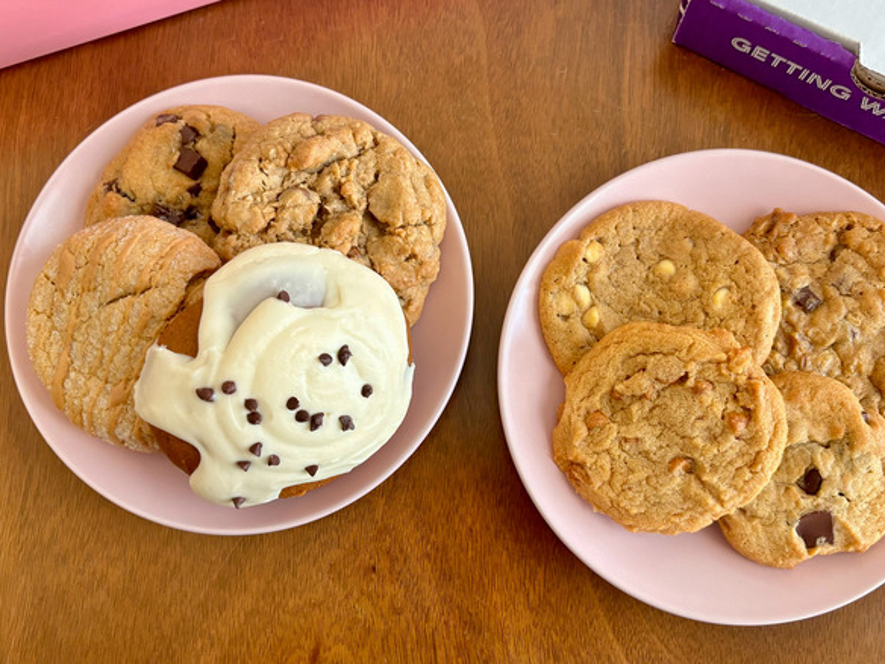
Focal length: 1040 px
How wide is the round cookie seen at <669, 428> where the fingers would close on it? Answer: 8 centimetres
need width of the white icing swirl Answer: 9 centimetres
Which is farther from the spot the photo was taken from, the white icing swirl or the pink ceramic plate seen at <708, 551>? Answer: the pink ceramic plate
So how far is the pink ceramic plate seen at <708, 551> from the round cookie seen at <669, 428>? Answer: 6 centimetres
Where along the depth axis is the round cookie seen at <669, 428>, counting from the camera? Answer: 38 centimetres
